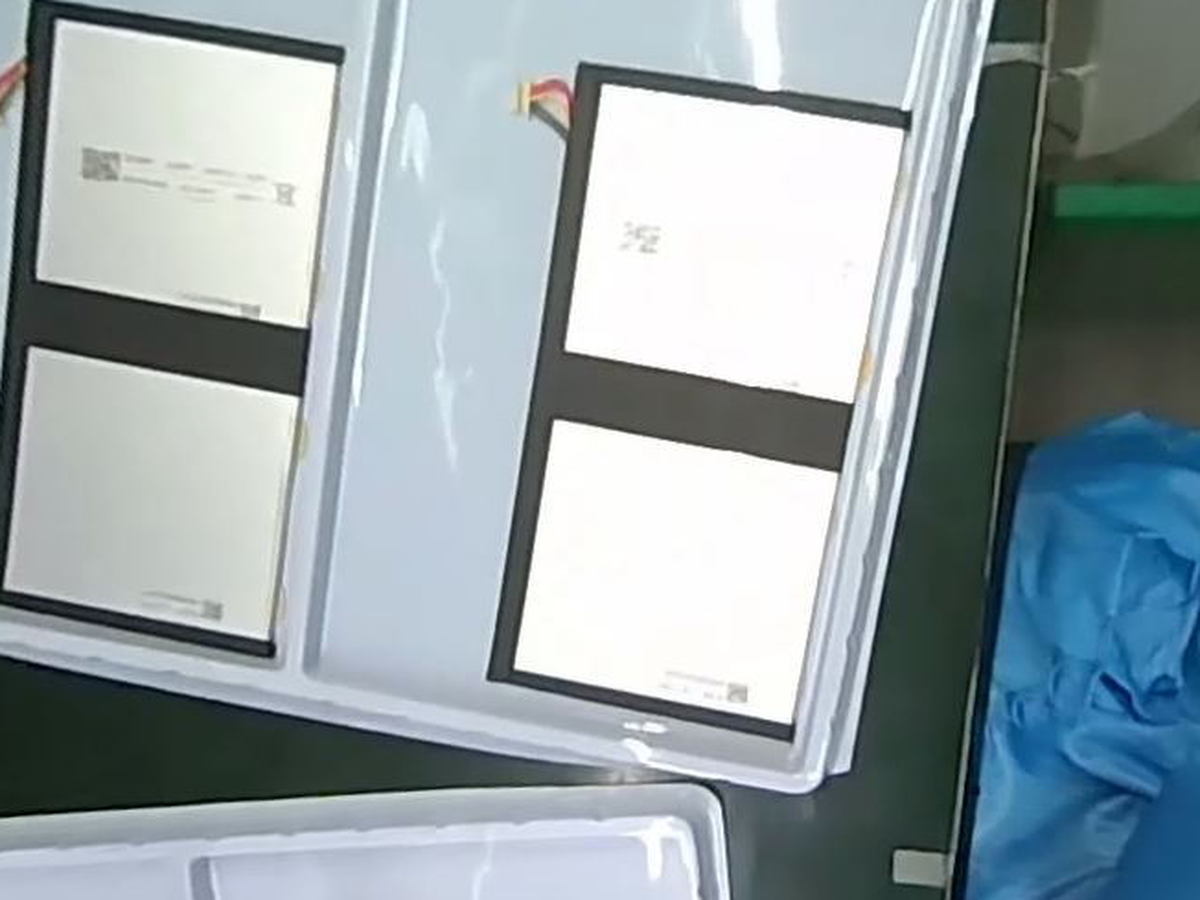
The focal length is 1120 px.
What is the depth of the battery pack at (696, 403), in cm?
31.5
